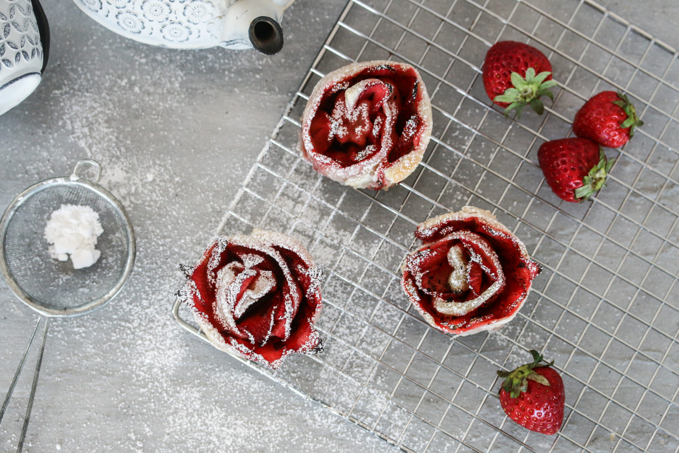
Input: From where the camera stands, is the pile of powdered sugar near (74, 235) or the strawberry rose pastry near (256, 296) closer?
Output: strawberry rose pastry
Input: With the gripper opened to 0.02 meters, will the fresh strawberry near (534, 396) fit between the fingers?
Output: No.
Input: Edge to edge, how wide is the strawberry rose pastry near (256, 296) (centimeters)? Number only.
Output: 7.0
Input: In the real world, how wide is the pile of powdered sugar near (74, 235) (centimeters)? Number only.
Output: 3.1
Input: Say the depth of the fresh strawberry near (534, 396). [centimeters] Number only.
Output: 34.3
